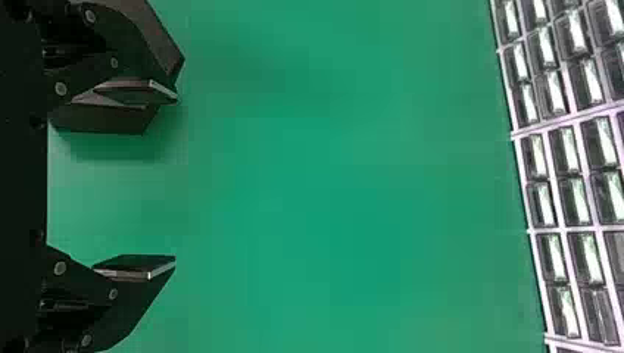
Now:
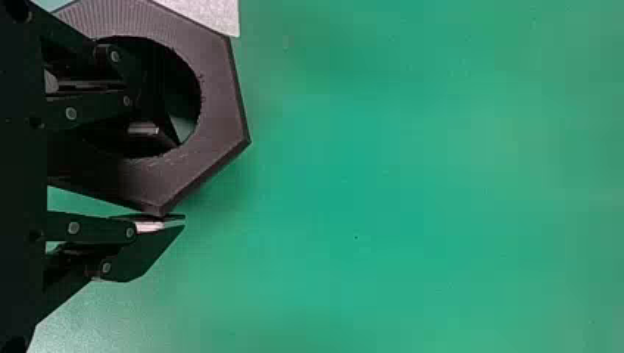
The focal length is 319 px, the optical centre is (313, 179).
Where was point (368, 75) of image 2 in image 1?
[255, 46]
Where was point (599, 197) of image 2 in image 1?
[455, 137]
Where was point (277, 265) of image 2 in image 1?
[196, 186]
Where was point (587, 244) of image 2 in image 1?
[450, 172]
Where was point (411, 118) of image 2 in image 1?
[293, 77]
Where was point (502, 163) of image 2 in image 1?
[373, 111]
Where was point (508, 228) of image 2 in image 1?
[384, 159]
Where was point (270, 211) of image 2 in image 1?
[185, 145]
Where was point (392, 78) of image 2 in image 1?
[274, 48]
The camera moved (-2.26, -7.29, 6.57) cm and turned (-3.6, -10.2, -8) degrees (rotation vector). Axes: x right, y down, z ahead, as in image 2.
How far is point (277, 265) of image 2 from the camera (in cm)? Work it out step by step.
Match in image 1: (196, 186)
Lens distortion: small
Without the rotation = (196, 186) rotated by (3.6, 10.2, 8) degrees = (258, 154)
Parallax in y = 154 - 265 = -111 px
Pixels from centre = 154 - 179 = -25 px
Depth = (focal length * move down - pixels from centre * move ahead) / parallax = (319 * (-7.29) - (-25) * 6.57) / (-111) = (-2325.51 - (-164.25)) / (-111) = -2161.26 / (-111) = 19.5 cm
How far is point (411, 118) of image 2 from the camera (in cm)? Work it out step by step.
Match in image 1: (293, 77)
Lens distortion: small
Without the rotation = (293, 77) rotated by (3.6, 10.2, 8) degrees = (366, 56)
Parallax in y = 56 - 118 = -62 px
Pixels from centre = 56 - 179 = -123 px
Depth = (focal length * move down - pixels from centre * move ahead) / parallax = (319 * (-7.29) - (-123) * 6.57) / (-62) = (-2325.51 - (-808.11)) / (-62) = -1517.4 / (-62) = 24.5 cm
